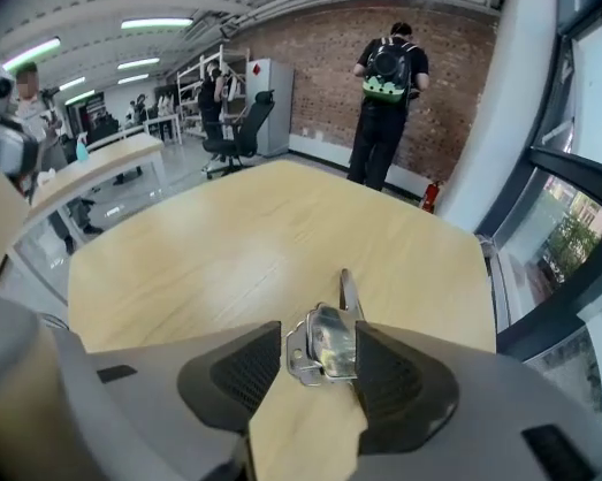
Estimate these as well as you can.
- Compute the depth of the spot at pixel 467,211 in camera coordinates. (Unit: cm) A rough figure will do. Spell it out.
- Ninety centimetres.
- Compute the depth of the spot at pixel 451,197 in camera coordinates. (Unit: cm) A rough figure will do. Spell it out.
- One hundred six centimetres.
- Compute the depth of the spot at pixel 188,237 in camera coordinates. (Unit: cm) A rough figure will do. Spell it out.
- Twenty-six centimetres.
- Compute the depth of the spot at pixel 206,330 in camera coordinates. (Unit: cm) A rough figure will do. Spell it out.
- Sixteen centimetres.
